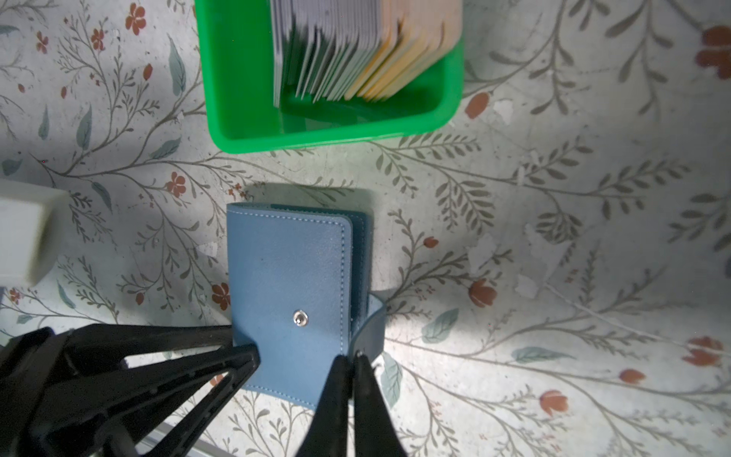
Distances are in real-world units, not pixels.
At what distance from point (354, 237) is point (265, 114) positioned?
0.233ft

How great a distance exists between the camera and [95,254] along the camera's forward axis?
0.200 m

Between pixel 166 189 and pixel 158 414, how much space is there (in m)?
0.125

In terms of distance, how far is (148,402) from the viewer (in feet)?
0.360

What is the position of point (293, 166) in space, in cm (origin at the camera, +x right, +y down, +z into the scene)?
(-3.3, -2.9, 14.1)

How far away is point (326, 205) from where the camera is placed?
13.9cm

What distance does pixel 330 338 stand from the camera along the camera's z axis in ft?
0.420

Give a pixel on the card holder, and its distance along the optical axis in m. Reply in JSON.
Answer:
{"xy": [288, 284], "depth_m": 0.130}

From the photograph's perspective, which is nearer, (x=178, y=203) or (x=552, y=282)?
(x=552, y=282)

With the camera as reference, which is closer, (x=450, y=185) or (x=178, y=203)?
(x=450, y=185)

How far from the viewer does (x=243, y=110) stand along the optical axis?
0.113 metres

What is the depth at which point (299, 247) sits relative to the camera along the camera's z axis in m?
0.124

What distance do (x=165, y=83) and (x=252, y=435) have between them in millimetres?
226

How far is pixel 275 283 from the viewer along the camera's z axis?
0.435ft

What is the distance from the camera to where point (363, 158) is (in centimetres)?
13.0

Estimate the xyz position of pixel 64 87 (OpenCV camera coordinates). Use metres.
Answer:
(-0.209, -0.092, 0.185)

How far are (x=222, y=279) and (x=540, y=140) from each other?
7.32 inches

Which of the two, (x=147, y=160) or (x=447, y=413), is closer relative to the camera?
(x=447, y=413)
